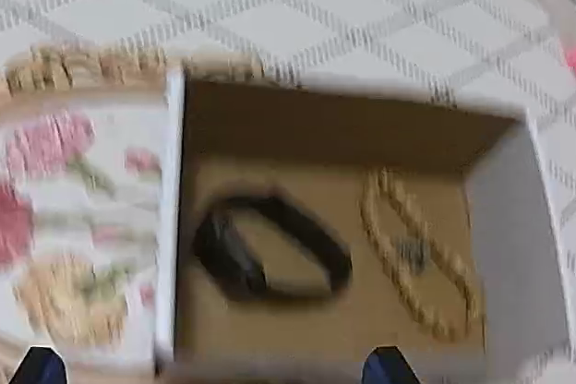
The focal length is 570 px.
If the cardboard box at (x=470, y=164) were pushed sideways toward the image's nearest edge, would it go left or right?
A) left
B) right
Answer: B)
If the image centre were the origin and the x-axis pointed left, would the cardboard box at (x=470, y=164)'s x value be positive or negative?
A) positive
B) negative
Answer: B)
